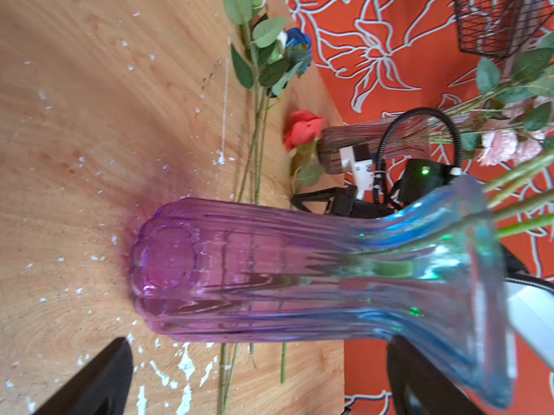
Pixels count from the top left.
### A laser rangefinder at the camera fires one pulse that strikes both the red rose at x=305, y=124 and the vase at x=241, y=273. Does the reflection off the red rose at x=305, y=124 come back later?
yes

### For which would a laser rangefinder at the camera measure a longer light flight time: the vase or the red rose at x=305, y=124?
the red rose

